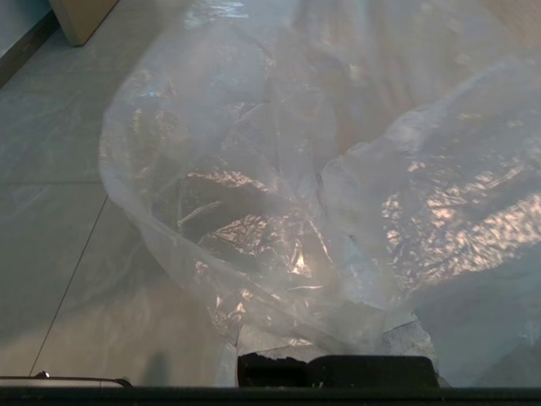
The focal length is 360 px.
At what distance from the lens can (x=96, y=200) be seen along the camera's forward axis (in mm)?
993

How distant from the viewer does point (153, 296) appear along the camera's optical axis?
79.7cm

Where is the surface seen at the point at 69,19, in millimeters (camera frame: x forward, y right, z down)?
(1515, -832, -757)

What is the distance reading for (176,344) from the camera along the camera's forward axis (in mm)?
724

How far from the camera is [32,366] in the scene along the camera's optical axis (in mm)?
697

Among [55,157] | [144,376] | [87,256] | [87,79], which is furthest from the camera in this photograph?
[87,79]

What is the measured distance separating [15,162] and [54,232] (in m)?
0.355

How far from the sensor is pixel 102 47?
5.242 ft

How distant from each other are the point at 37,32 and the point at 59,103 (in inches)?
21.91

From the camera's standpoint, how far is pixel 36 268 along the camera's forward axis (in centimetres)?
85.9

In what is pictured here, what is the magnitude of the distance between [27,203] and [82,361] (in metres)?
0.514

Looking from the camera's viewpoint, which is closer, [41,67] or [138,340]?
[138,340]

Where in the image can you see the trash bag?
[283, 186]

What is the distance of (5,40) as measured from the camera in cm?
145.3

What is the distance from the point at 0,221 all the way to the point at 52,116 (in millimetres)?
465

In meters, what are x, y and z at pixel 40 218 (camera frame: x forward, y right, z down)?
(0.960, -0.599, 0.041)

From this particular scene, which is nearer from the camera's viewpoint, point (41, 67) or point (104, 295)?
point (104, 295)

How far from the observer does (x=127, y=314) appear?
2.532 feet
